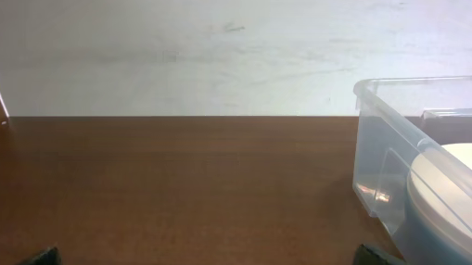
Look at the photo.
<question>Lateral shift needed to align the end effector with the container located at (429, 182)? Tell me briefly.</question>
<answer>Roughly 18.1 cm right.</answer>
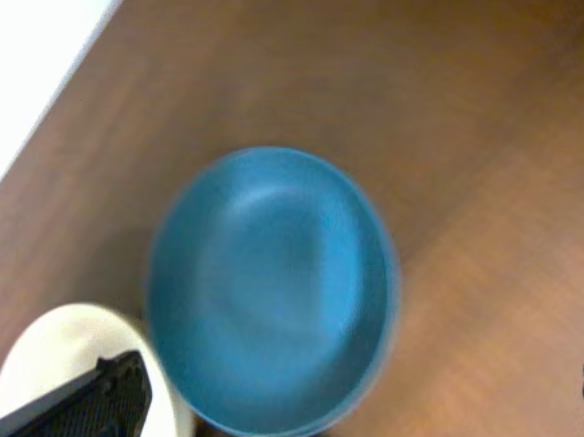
<question>Lateral shift needed to align the end effector with the bowl located at (272, 305)? Tell me briefly.</question>
<answer>Roughly 6.9 cm left.</answer>
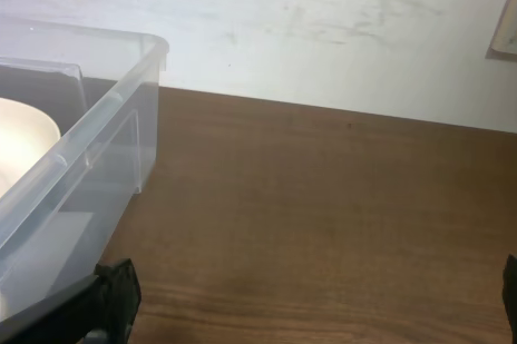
<question>Lateral shift needed to align the end effector with the container located at (78, 72)? Tell me briefly.</question>
<answer>Roughly 24.5 cm left.</answer>
